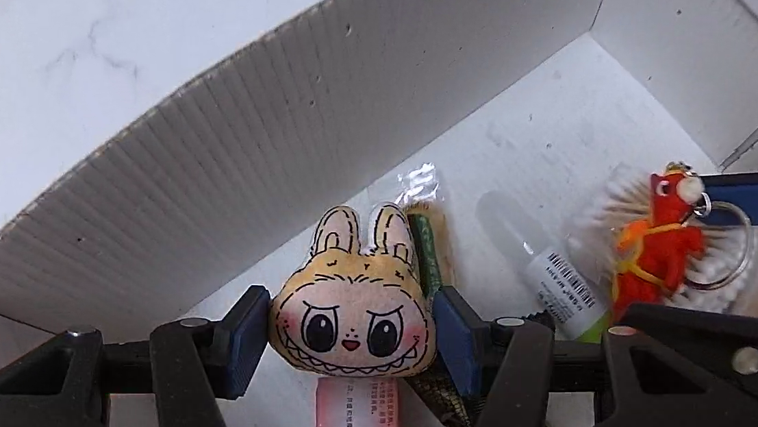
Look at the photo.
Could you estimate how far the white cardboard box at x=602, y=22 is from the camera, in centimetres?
22.7 cm
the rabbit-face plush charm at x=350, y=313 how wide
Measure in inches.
1.6 in
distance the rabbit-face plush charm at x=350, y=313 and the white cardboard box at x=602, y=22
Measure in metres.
0.191 m
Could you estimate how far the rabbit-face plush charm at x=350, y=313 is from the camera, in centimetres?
14.0 cm
